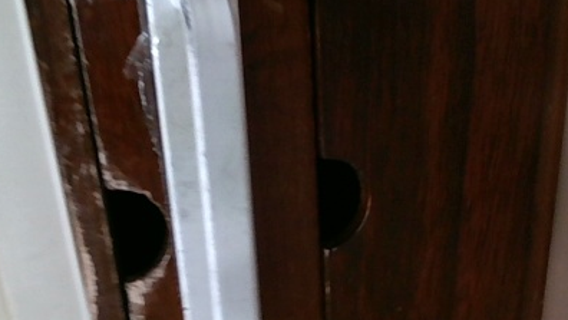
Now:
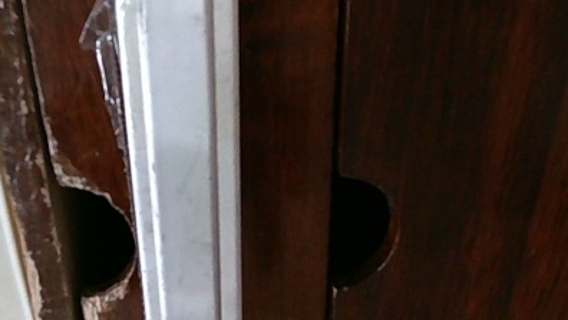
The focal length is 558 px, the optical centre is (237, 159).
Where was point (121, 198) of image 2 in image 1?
[157, 194]
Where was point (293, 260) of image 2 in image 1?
[293, 230]
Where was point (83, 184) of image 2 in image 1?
[128, 185]
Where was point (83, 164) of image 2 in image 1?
[128, 169]
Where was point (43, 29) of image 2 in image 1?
[96, 66]
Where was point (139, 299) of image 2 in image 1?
[175, 277]
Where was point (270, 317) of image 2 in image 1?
[279, 280]
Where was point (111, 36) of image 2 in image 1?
[147, 67]
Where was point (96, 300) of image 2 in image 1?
[139, 283]
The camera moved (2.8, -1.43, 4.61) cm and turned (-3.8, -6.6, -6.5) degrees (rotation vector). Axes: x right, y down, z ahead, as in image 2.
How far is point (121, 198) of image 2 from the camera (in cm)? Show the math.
In image 1: (157, 194)
Lens distortion: small
Without the rotation = (157, 194) rotated by (3.8, 6.6, 6.5) degrees = (220, 151)
Disparity in x = 220 - 121 = 99 px
Pixels from centre = 220 - 237 = -17 px
Depth = (focal length * move right - pixels from centre * move ahead) / disparity = (558 * 2.8 - (-17) * 4.61) / 99 = (1562.4 - (-78.37)) / 99 = 1640.77 / 99 = 16.6 cm
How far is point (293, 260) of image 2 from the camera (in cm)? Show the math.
In image 1: (293, 230)
Lens distortion: small
Without the rotation = (293, 230) rotated by (3.8, 6.6, 6.5) degrees = (352, 203)
Disparity in x = 352 - 293 = 59 px
Pixels from centre = 352 - 237 = 115 px
Depth = (focal length * move right - pixels from centre * move ahead) / disparity = (558 * 2.8 - 115 * 4.61) / 59 = (1562.4 - 530.15) / 59 = 1032.25 / 59 = 17.5 cm
